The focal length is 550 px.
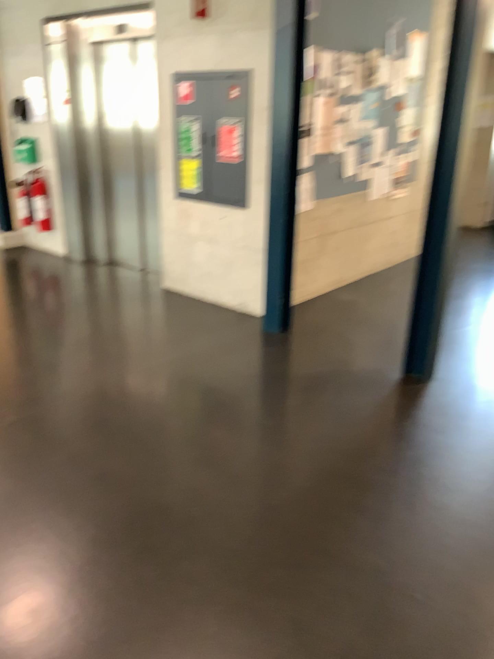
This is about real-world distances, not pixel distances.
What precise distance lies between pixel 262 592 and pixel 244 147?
313 centimetres

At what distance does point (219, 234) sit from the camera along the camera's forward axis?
450cm

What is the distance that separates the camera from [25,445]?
2635 mm

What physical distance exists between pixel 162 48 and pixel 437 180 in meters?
2.60

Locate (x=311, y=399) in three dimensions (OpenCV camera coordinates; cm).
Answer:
(37, 44, 313)

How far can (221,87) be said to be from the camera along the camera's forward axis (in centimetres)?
409

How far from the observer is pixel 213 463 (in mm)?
2553

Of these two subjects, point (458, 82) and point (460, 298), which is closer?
point (458, 82)

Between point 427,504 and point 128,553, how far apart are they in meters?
1.23

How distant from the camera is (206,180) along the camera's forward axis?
4438 mm

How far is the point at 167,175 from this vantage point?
15.5ft

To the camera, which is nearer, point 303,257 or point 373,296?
point 303,257

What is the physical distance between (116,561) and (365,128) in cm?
423

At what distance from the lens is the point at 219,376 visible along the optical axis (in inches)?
133

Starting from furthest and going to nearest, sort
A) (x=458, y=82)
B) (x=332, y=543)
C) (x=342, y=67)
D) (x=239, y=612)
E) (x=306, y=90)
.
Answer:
(x=342, y=67)
(x=306, y=90)
(x=458, y=82)
(x=332, y=543)
(x=239, y=612)

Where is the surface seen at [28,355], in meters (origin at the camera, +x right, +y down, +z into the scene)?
(-1.42, 0.22, 3.60)

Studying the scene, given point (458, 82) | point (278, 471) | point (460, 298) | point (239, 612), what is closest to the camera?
point (239, 612)

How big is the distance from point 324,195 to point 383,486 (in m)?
2.82

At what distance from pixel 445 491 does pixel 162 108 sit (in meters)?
3.69

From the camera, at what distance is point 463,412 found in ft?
9.99

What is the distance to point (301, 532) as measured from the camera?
84.3 inches

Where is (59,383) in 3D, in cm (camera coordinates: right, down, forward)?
(-110, 36, 324)

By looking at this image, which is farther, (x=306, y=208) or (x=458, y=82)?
(x=306, y=208)
